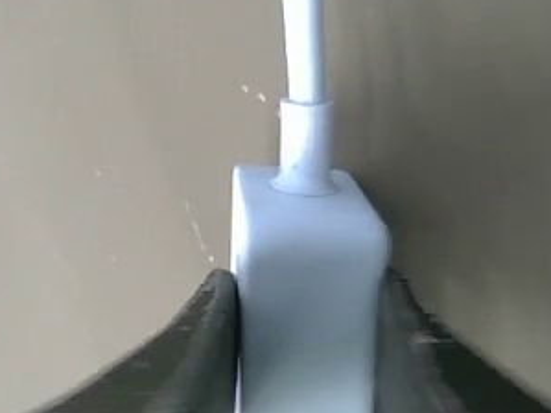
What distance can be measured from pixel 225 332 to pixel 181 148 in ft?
0.35

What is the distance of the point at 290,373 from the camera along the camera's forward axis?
0.439 ft

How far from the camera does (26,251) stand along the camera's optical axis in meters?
0.28

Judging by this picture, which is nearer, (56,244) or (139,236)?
(139,236)

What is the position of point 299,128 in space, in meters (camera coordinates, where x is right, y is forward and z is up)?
(0.005, 0.135, 0.015)

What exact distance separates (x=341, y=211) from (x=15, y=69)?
17.2cm

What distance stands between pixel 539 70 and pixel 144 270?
14.3cm

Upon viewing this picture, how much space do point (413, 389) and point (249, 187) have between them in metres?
0.06

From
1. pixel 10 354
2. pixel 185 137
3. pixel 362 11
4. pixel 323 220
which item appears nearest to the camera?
pixel 323 220

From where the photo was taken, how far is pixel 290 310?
5.06 inches

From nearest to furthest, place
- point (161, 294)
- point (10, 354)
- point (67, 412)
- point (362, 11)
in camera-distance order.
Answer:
point (67, 412) < point (362, 11) < point (161, 294) < point (10, 354)

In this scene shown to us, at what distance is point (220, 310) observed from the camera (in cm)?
11.8

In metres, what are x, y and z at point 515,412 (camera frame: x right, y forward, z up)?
(0.026, 0.078, -0.023)

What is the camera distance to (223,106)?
0.19 meters

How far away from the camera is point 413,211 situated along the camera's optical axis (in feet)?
0.51

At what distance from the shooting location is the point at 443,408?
79 millimetres

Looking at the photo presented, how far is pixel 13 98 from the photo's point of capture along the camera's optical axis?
264 millimetres

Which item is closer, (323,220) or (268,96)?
(323,220)

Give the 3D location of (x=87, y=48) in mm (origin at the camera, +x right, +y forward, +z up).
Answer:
(-58, 226, 49)

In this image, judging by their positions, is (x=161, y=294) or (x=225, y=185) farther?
(x=161, y=294)

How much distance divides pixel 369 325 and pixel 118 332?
0.453 ft

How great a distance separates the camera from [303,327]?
5.12 inches
